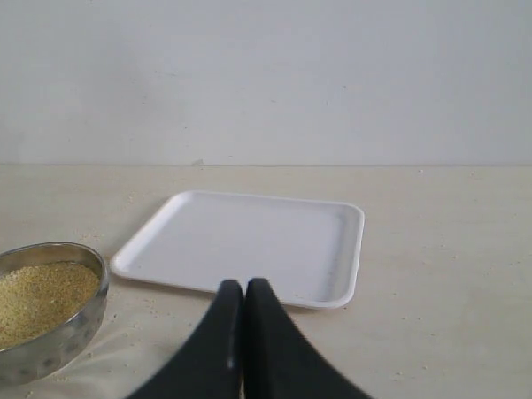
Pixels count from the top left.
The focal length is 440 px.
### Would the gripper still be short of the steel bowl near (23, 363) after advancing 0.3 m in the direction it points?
No.

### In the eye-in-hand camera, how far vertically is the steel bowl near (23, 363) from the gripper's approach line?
0.151 m down.

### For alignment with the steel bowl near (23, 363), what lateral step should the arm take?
0.157 m left.

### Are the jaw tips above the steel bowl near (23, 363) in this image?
Yes.

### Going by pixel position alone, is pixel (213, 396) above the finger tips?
No.

